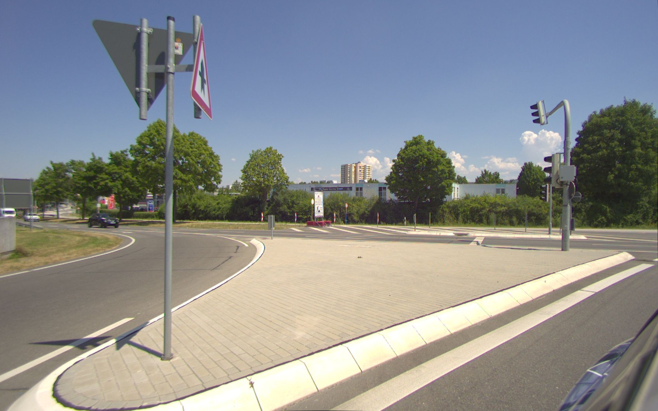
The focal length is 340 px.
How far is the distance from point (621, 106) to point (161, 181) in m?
56.2

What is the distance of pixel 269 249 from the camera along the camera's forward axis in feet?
38.6

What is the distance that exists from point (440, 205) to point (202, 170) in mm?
35212

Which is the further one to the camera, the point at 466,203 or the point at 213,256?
the point at 466,203

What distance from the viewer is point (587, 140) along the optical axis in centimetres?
3956

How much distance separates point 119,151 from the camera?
178 feet

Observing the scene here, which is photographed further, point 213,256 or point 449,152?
point 449,152

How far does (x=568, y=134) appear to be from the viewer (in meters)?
11.8

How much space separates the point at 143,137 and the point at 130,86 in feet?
154

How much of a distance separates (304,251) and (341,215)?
38.9 metres

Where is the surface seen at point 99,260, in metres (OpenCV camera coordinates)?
(-6.92, 1.75, 10.44)

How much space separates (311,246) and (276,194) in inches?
1760

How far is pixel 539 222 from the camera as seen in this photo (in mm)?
38803

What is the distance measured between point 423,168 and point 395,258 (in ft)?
118

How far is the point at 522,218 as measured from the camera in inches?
1568

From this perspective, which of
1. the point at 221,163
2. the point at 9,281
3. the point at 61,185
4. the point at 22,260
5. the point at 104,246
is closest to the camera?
the point at 9,281

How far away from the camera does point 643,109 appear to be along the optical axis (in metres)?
37.2

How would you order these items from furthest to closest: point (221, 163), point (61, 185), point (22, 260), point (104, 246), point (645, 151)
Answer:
point (61, 185)
point (221, 163)
point (645, 151)
point (104, 246)
point (22, 260)

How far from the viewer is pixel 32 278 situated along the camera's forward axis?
7.58 meters

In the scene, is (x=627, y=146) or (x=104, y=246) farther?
(x=627, y=146)

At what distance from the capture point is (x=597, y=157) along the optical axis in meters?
37.5

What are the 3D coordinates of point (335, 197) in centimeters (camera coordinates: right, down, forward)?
(162, -56, 5207)

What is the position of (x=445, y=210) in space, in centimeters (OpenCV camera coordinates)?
(1617, 111, 4562)
